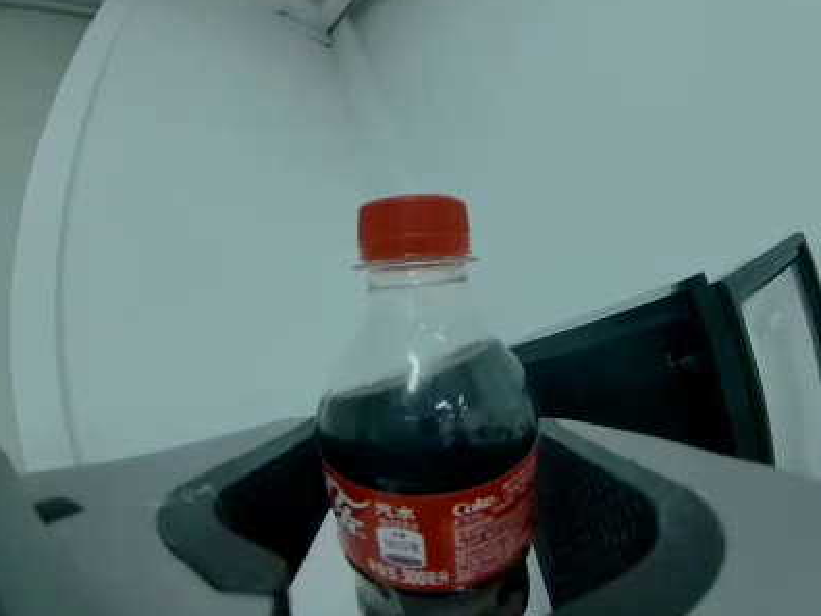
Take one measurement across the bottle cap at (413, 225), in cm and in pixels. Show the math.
Real span ≈ 1.8 cm
Endpoints: (413, 196), (413, 259)
Span in the image = 259 - 196 = 63 px
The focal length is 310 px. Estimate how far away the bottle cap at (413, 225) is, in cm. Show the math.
Distance from the camera = focal length · real span / span in the image = 310 · 1.8 / 63 = 8.9 cm
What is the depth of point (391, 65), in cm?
116.0
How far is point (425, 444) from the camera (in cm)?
7.8
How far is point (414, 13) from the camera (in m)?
1.089
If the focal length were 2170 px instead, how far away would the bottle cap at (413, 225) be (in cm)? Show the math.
Distance from the camera = focal length · real span / span in the image = 2170 · 1.8 / 63 = 62.0 cm
